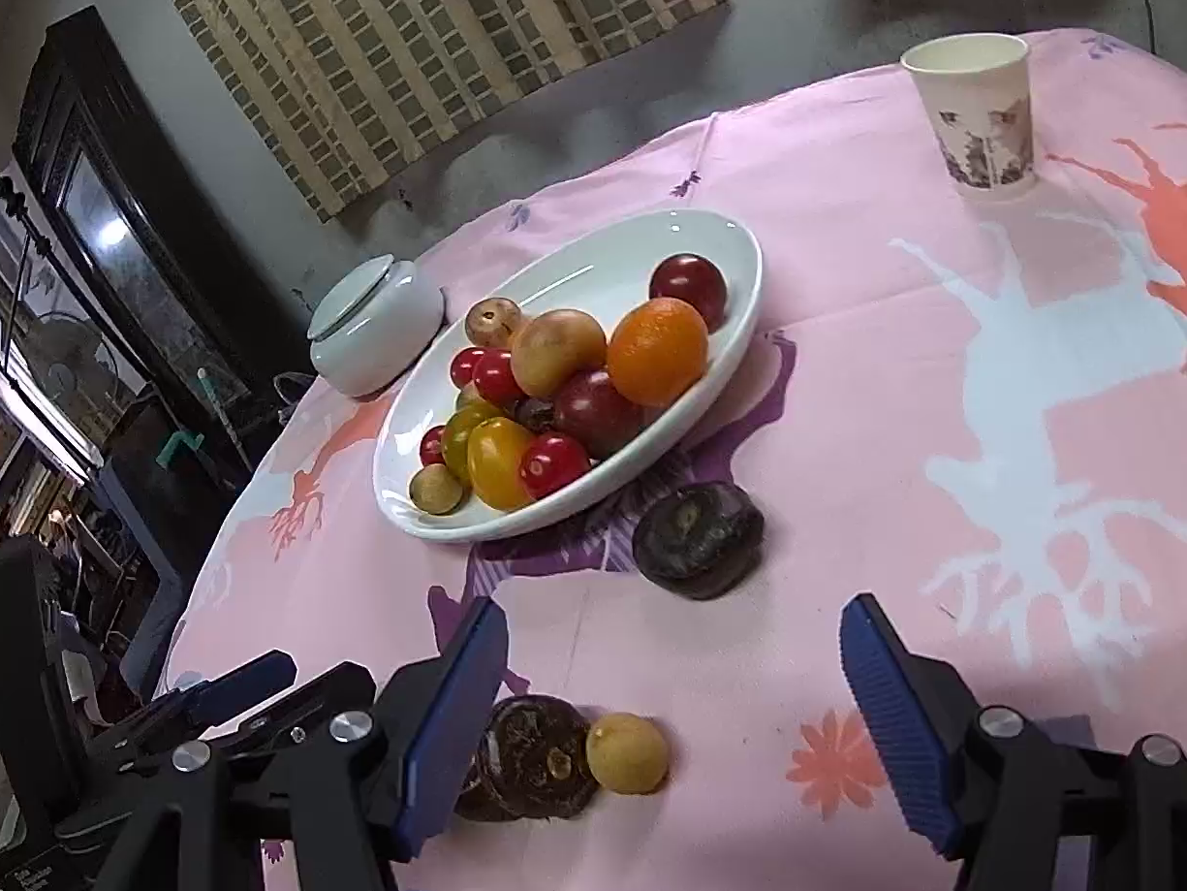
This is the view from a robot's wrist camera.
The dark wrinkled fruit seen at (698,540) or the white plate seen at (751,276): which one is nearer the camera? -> dark wrinkled fruit
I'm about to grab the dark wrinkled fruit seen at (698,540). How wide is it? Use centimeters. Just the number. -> 4.5
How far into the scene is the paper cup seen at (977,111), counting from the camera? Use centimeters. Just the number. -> 23.6
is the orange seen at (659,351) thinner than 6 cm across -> Yes
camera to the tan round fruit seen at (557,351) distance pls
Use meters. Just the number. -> 0.251
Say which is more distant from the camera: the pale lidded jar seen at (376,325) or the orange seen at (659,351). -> pale lidded jar
